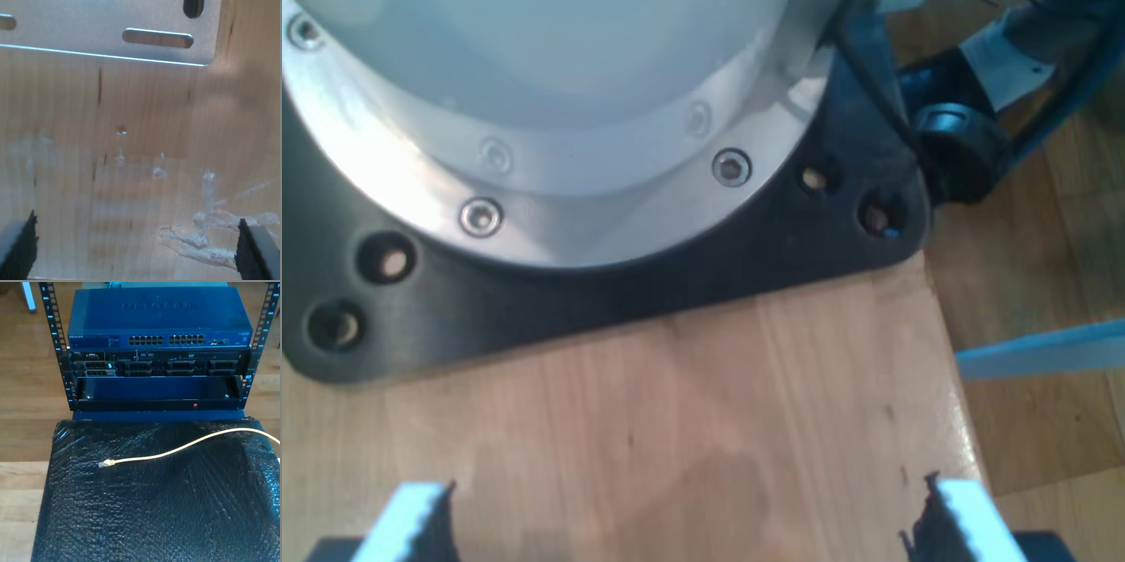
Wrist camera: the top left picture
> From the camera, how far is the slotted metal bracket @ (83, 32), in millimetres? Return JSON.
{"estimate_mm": 151}
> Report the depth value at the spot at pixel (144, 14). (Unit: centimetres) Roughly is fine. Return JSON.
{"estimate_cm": 15}
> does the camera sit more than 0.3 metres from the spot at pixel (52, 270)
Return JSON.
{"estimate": false}
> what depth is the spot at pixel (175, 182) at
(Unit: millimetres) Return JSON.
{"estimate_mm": 169}
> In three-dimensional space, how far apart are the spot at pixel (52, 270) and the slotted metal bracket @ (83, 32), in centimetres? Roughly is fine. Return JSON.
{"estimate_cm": 11}
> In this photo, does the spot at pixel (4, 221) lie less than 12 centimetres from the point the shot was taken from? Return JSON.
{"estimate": false}
